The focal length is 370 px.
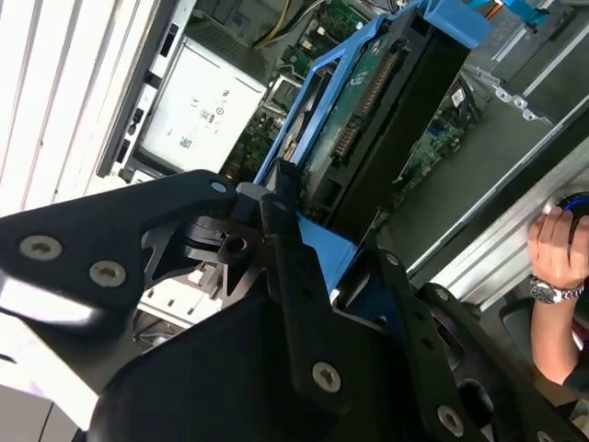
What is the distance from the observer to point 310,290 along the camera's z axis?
82 millimetres

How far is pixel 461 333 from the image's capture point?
4.15 inches

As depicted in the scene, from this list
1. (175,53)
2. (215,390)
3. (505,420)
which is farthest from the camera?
(175,53)

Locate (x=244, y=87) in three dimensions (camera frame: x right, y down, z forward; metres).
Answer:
(-0.042, -0.114, 0.317)

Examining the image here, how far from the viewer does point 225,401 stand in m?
0.060

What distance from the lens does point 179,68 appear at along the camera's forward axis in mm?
308

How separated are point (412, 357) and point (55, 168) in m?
0.604

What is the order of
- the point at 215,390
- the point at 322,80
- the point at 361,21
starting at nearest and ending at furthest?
the point at 215,390 → the point at 322,80 → the point at 361,21

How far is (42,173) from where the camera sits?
543 mm

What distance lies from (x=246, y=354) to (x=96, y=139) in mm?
536

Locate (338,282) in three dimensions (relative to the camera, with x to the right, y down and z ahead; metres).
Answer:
(0.016, 0.022, 0.129)

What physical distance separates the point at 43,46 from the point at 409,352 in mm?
556

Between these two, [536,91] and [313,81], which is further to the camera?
[536,91]

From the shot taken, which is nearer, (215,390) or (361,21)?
(215,390)

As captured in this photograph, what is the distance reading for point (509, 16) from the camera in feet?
1.077

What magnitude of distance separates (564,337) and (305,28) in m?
0.702

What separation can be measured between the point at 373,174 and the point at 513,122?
1.142 feet

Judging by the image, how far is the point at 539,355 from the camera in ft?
2.375

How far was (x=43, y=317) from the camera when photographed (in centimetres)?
6.2

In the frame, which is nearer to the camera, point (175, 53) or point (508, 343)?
point (175, 53)

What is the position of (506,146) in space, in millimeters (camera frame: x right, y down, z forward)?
(221, -75, 374)

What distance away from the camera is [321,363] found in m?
0.066

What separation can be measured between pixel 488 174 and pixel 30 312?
1.326 ft
